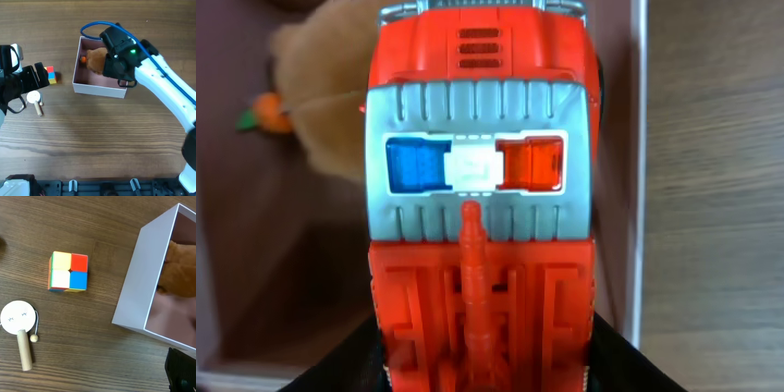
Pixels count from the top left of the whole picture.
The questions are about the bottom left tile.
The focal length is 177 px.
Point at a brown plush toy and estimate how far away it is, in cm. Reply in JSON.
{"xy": [190, 269], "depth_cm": 27.5}
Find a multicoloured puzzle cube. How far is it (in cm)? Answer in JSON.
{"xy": [69, 271], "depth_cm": 24.5}
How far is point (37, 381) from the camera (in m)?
0.273
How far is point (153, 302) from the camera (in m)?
0.337
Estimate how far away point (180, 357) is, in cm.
8.2
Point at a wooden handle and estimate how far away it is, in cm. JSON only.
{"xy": [24, 350], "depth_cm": 25.5}
